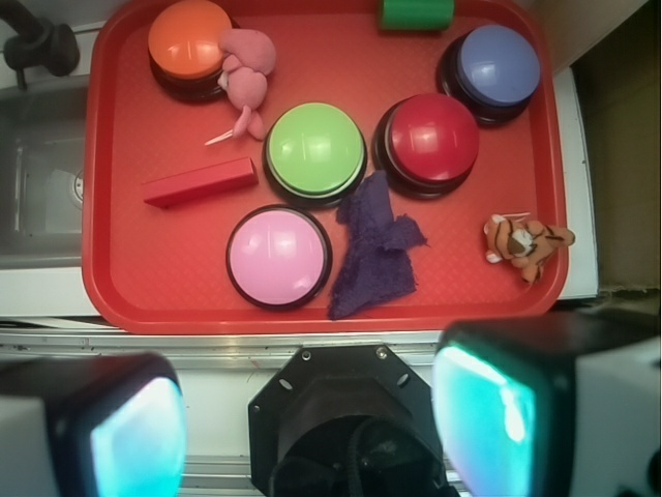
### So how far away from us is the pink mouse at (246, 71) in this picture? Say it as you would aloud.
twenty-six centimetres

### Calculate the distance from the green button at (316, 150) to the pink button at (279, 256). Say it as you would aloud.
eight centimetres

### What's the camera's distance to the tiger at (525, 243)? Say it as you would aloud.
twenty-six centimetres

